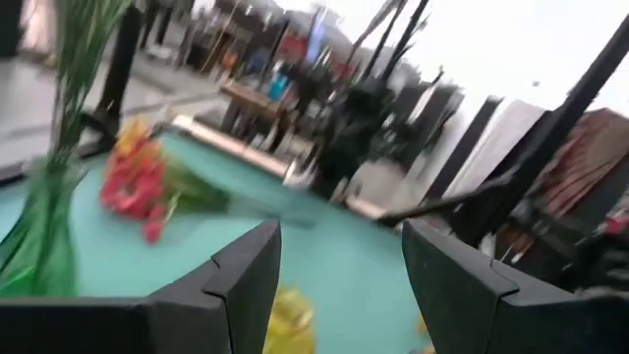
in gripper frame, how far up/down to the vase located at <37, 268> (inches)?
3.8 down
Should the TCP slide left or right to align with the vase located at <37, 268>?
left
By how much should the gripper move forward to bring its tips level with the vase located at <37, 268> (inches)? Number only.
4.4
